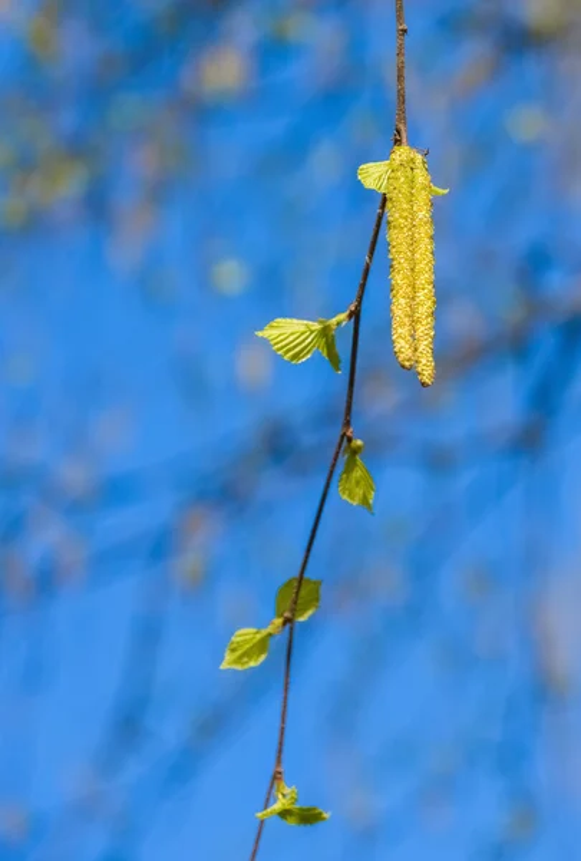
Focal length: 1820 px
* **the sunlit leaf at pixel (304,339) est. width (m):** 0.010
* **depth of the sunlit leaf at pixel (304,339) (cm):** 40.0
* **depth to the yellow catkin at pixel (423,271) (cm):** 35.7
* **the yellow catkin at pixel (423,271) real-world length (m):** 0.046
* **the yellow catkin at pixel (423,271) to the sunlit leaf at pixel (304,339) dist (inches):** 2.0
